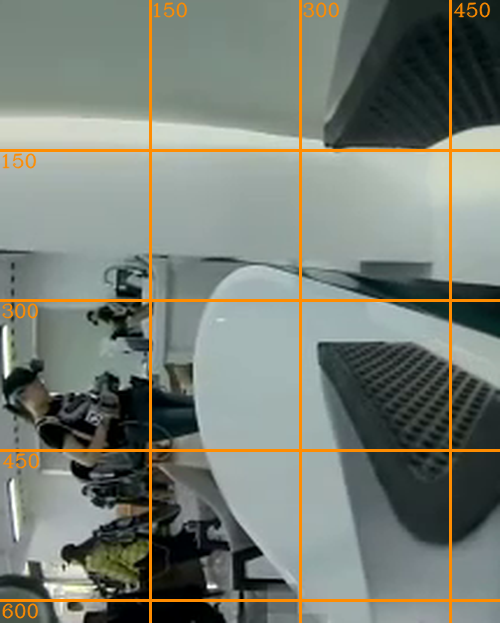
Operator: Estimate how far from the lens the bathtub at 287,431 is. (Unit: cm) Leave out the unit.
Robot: 96.9
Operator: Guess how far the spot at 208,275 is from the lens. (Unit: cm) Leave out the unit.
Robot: 148.6
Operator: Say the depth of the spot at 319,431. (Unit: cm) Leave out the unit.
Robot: 91.3
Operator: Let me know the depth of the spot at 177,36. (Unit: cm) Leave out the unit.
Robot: 20.6
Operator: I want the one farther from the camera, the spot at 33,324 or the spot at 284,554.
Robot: spot at 33,324
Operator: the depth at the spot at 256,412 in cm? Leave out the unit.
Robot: 102.3
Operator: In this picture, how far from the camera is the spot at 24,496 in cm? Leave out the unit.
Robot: 417.3
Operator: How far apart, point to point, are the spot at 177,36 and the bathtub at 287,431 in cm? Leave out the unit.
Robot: 93.4
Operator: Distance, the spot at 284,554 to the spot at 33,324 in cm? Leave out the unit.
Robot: 435.3
